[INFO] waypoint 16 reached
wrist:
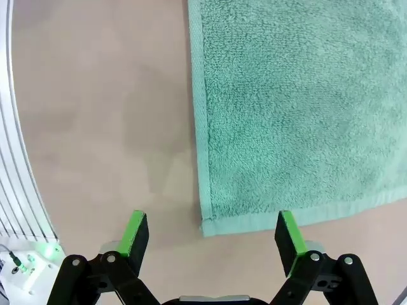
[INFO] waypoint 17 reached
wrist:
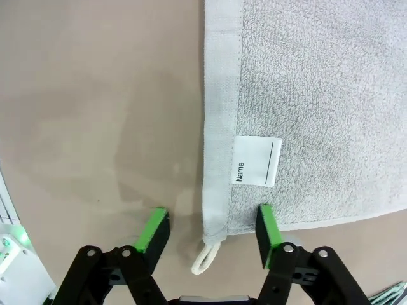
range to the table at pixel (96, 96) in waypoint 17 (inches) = 4
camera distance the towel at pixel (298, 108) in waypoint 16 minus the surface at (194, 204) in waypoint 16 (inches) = -1
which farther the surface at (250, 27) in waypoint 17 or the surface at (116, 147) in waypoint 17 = surface at (116, 147) in waypoint 17
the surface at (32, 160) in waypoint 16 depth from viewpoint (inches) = 6
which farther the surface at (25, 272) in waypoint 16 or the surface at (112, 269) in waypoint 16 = surface at (25, 272) in waypoint 16
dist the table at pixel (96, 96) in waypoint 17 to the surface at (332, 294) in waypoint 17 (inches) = 6
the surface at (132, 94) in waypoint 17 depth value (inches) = 4
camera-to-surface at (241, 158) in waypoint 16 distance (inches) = 6
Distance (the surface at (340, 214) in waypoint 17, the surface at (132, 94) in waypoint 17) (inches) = 7
